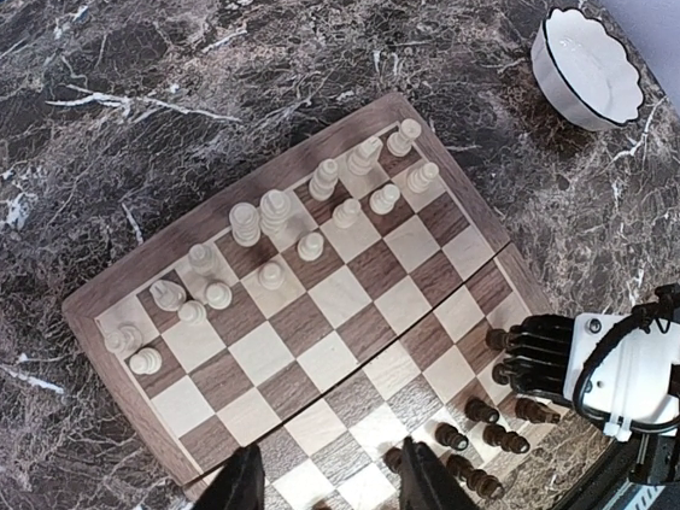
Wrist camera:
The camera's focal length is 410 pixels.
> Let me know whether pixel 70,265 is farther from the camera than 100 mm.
Yes.
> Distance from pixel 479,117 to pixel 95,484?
427 mm.
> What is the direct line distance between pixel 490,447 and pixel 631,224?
271 mm.
